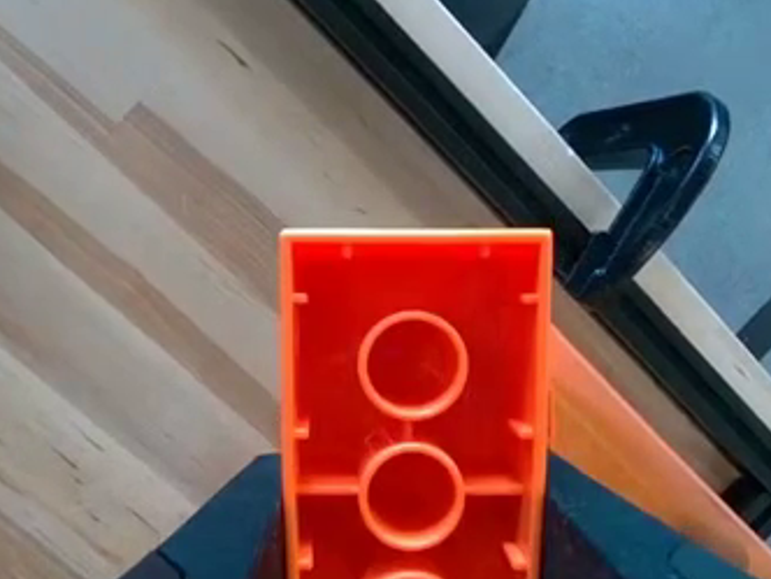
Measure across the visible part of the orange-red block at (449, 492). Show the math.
Real size ≈ 3.0 cm
Endpoints: (284, 492), (542, 492)
Apparent size = 542 - 284 = 258 px
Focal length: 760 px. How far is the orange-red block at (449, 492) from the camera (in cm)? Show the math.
Depth = focal length · real size / apparent size = 760 · 3.0 / 258 = 8.8 cm
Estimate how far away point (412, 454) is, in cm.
8.9
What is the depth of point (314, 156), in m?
0.320
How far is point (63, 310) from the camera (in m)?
0.318
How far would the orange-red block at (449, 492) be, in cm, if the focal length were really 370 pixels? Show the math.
Depth = focal length · real size / apparent size = 370 · 3.0 / 258 = 4.3 cm
